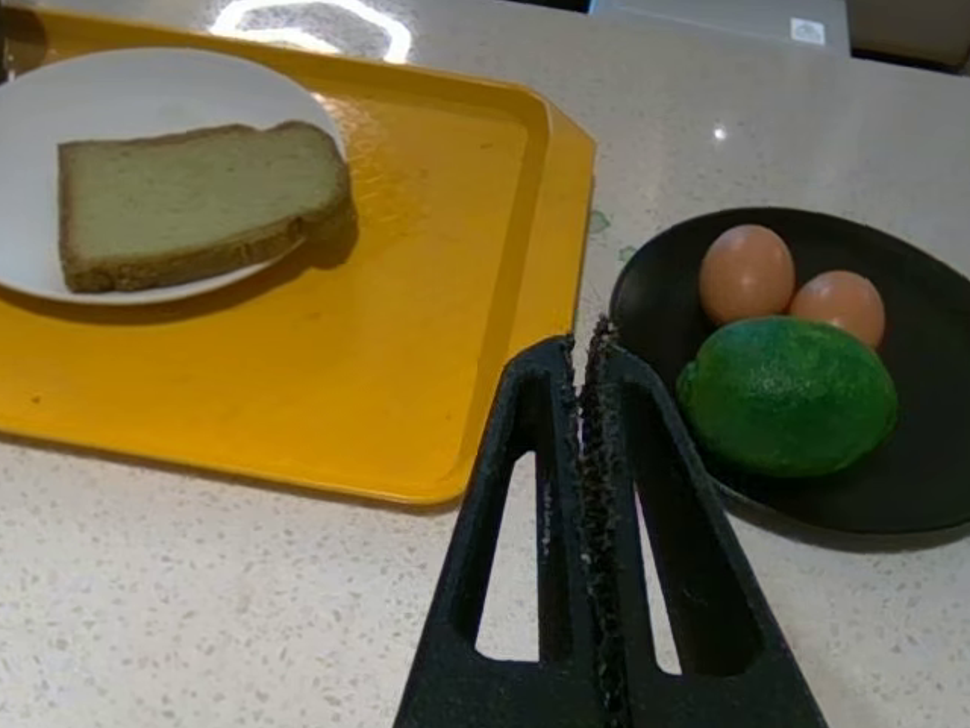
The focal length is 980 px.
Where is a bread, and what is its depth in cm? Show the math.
Position in the image: (191, 203)
Endpoints: (59, 220), (347, 190)
Apparent size = sqrt((347 - 59)^2 + (220 - 190)^2) = 290 px
Actual size ≈ 13.1 cm
Depth = focal length * actual size / apparent size = 980 * 13.1 / 290 = 44.3 cm
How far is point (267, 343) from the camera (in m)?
0.445
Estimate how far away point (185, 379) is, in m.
0.429
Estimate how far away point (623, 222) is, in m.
0.524
